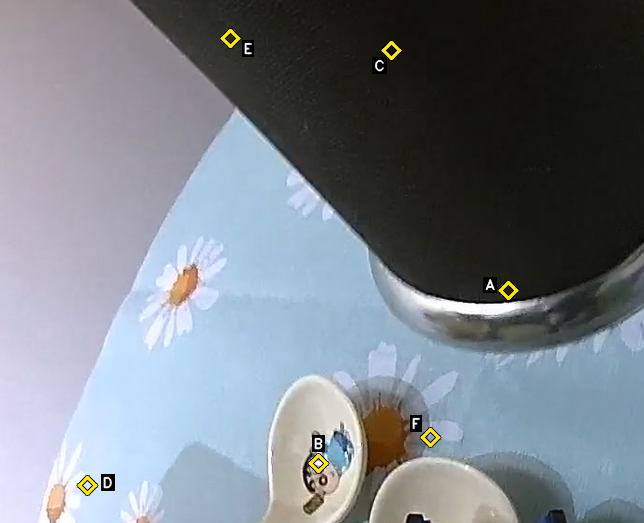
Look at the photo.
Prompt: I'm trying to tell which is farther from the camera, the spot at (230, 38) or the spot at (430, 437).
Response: the spot at (430, 437)

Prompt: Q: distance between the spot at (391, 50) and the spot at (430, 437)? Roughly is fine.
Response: 4 inches

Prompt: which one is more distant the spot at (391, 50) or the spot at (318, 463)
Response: the spot at (318, 463)

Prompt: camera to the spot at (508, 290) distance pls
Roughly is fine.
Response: 6 inches

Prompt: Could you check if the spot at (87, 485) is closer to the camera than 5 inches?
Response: no

